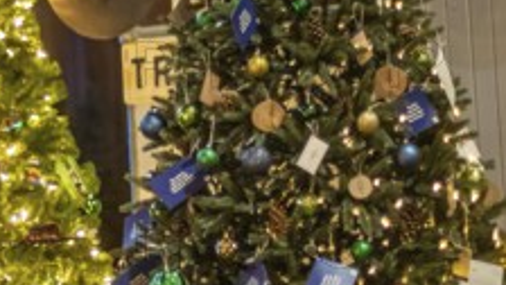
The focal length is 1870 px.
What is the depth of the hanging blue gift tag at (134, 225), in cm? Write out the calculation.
Opposite edges: (137, 207), (134, 247)
Physical size ≈ 13.3 cm
Size in pixels = √((137 − 134)² + (247 − 207)²) = 40 px
Depth = focal length × physical size / size in pixels = 1870 × 13.3 / 40 = 621.8 cm
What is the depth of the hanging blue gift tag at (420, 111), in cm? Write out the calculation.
Opposite edges: (406, 92), (427, 130)
Physical size ≈ 13.3 cm
Size in pixels = √((427 − 406)² + (130 − 92)²) = 43 px
Depth = focal length × physical size / size in pixels = 1870 × 13.3 / 43 = 578.4 cm
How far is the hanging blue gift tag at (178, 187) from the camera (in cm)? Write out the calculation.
Opposite edges: (155, 197), (201, 166)
Physical size ≈ 17.6 cm
Size in pixels = √((201 − 155)² + (197 − 166)²) = 55 px
Depth = focal length × physical size / size in pixels = 1870 × 17.6 / 55 = 598.4 cm
